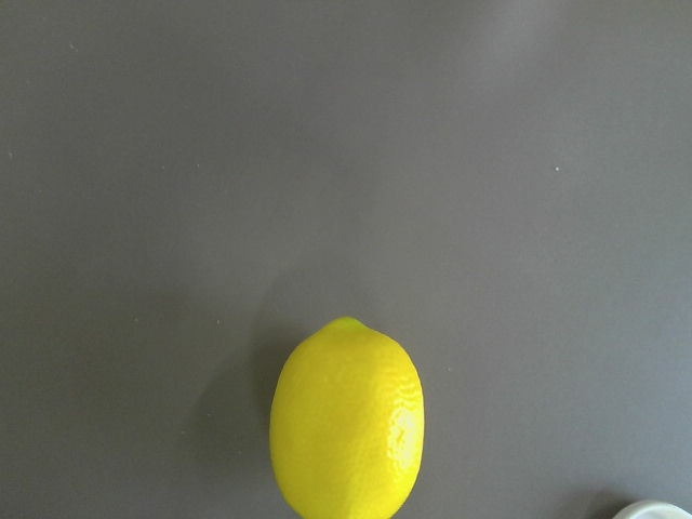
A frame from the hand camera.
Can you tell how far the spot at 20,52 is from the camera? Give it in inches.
9.1 inches.
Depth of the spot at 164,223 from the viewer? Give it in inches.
9.4 inches.
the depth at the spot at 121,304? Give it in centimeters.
23.2 centimeters.
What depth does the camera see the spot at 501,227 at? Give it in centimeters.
27.8 centimeters.
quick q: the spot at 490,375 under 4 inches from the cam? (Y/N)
N.
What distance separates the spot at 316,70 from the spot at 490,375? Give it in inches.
7.3 inches.
